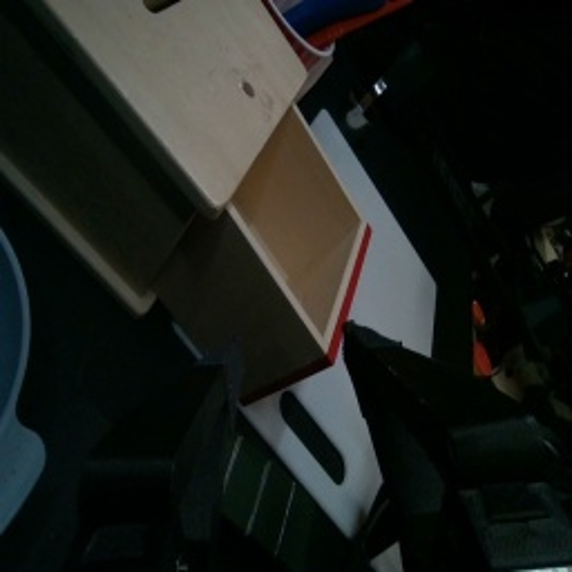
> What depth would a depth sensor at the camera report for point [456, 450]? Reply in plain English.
The camera is separated from point [456, 450] by 7.1cm.
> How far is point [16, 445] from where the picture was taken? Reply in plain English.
Looking through the camera, point [16, 445] is about 14.5cm away.
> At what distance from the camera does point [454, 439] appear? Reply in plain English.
Point [454, 439] is at a depth of 7.2cm.
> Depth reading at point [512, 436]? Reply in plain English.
Looking through the camera, point [512, 436] is about 7.2cm away.
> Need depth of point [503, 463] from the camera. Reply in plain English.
From where the picture was taken, point [503, 463] is about 7.1cm away.
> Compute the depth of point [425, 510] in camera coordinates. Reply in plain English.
Seen from the camera, point [425, 510] lies at a depth of 10.0cm.
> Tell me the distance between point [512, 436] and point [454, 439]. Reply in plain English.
Going straight from point [512, 436] to point [454, 439] covers 1.2cm.
